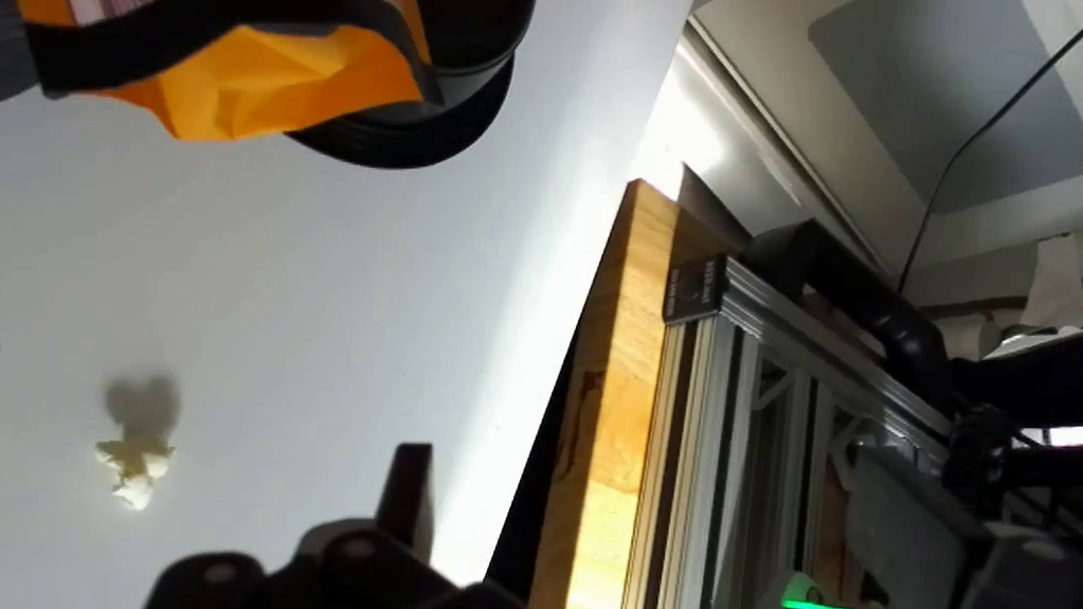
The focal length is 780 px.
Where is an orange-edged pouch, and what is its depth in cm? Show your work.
Pixel: (244, 67)
Opposite edges: (37, 70), (429, 70)
Size in pixels = 429 - 37 = 392 px
True size ≈ 10.8 cm
Distance = focal length × true size / size in pixels = 780 × 10.8 / 392 = 21.5 cm
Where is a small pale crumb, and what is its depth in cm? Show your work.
Pixel: (134, 457)
Opposite edges: (133, 439), (140, 509)
Size in pixels = √((140 - 133)² + (509 - 439)²) = 70 px
True size ≈ 2.4 cm
Distance = focal length × true size / size in pixels = 780 × 2.4 / 70 = 26.7 cm
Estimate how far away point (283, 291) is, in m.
0.310
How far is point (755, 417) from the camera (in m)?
0.430
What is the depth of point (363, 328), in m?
0.329
